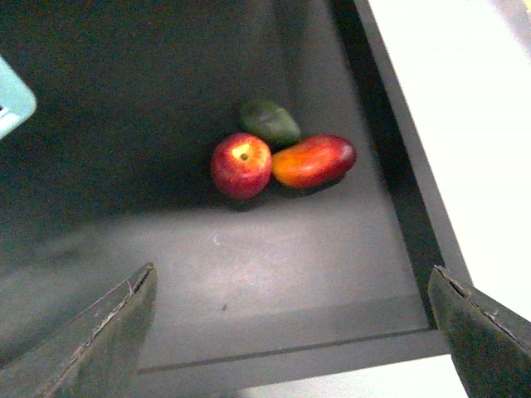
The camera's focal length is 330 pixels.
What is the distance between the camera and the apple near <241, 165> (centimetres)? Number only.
39.5
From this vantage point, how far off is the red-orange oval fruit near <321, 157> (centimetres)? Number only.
42.7
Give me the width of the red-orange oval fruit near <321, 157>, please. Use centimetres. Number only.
6.3
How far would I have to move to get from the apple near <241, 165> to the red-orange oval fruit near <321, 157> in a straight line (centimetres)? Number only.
10.7
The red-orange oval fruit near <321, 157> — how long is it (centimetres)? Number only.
11.1
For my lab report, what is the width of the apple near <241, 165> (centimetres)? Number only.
7.5
